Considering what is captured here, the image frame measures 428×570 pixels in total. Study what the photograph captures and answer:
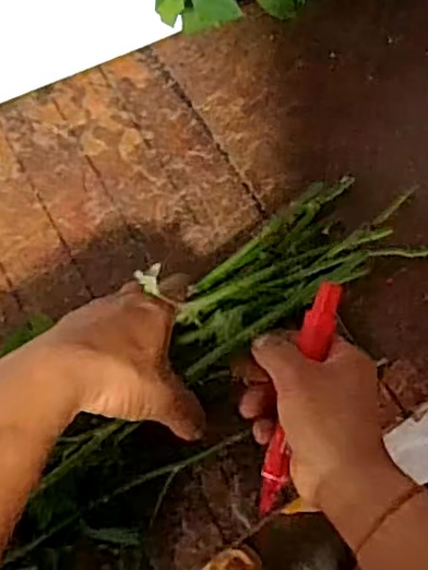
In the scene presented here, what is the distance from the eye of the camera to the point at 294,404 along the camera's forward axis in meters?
0.412

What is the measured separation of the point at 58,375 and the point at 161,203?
221mm

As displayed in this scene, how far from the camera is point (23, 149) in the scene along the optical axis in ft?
1.942

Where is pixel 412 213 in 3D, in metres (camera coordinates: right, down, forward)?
(0.161, -0.058, 0.534)

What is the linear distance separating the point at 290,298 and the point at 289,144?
15.1cm

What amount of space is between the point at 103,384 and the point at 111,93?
296mm

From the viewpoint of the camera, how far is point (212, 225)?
0.555 m

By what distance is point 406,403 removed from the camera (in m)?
0.504

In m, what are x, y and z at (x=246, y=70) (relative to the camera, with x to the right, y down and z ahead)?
(0.028, -0.191, 0.587)

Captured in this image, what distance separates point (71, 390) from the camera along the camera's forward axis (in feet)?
1.238

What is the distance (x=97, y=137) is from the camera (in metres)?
0.587

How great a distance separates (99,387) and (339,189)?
0.248 metres

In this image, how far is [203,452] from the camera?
1.642 ft

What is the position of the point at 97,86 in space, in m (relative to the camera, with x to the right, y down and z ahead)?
(-0.101, -0.175, 0.600)

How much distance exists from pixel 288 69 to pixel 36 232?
0.827 ft

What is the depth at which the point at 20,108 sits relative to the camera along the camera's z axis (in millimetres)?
602

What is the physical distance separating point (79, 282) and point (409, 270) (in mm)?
261

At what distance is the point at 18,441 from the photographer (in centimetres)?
34.9
